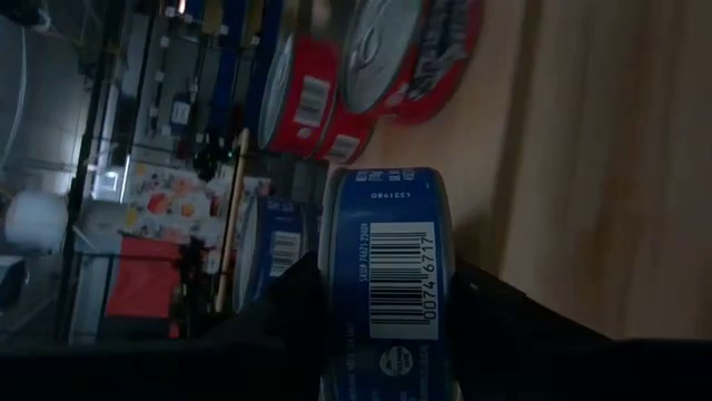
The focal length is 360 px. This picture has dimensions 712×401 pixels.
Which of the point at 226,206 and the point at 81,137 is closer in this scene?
the point at 226,206

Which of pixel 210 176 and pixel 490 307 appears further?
pixel 210 176

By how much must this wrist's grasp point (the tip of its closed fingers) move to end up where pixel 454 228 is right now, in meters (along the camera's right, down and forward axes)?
(0.032, -0.008, 0.048)

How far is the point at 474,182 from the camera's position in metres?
0.150

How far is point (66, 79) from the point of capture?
3.604 m

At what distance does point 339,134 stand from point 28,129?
4.645 m

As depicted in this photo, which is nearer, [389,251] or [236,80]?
[389,251]

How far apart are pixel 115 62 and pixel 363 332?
4676mm

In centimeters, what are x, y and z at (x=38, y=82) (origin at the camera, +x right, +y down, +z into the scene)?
(-316.9, -119.6, 353.5)

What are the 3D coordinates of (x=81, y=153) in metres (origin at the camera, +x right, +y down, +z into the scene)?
(-2.771, -0.507, 3.575)

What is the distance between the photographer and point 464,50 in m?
0.160

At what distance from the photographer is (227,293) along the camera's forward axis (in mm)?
2241

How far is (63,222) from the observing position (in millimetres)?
3298

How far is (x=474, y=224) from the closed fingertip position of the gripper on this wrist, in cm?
5.5

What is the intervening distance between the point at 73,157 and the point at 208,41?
1818 millimetres

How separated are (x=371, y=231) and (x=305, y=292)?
0.078 ft

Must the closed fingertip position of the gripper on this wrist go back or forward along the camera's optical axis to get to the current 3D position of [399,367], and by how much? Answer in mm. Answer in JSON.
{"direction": "back", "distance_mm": 25}

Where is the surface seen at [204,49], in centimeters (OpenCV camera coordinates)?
(-168.7, -168.6, 391.8)

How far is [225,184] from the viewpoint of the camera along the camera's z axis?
2.549 meters

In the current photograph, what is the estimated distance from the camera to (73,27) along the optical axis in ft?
11.915

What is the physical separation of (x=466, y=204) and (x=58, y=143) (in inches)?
180.97

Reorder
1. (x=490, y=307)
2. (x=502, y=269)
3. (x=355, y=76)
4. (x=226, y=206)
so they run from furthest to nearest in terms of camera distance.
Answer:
(x=226, y=206) → (x=355, y=76) → (x=502, y=269) → (x=490, y=307)

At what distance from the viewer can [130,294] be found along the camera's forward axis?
8.462 feet

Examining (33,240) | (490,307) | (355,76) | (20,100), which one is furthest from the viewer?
(20,100)

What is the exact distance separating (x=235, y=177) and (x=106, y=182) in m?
2.163

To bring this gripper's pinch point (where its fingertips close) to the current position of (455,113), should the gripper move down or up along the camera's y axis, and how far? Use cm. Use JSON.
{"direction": "up", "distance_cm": 6.1}

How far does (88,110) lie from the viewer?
11.891 ft
